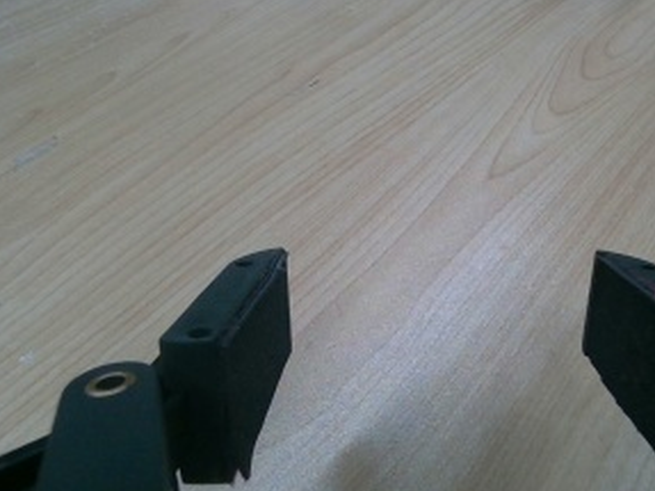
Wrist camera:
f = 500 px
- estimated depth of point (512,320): 13cm
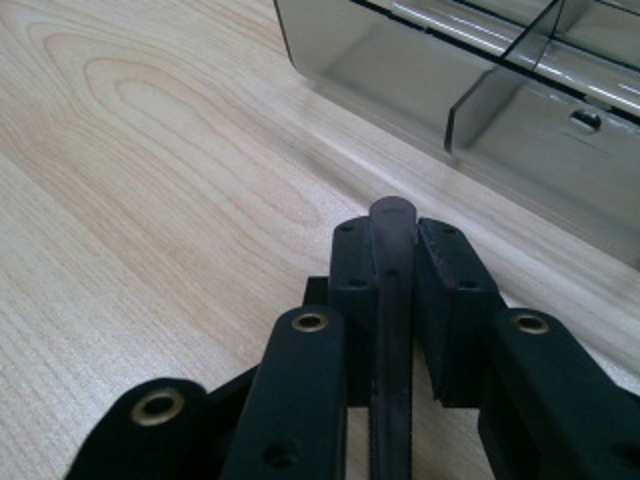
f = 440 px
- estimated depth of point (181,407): 6cm
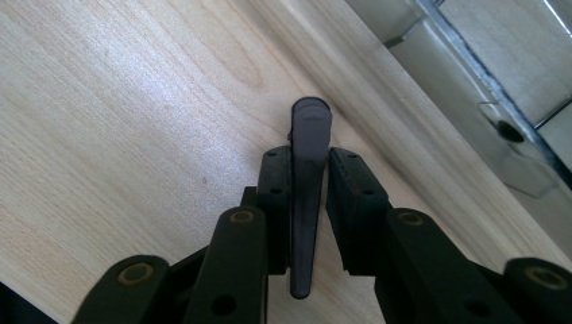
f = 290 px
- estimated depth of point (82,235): 12cm
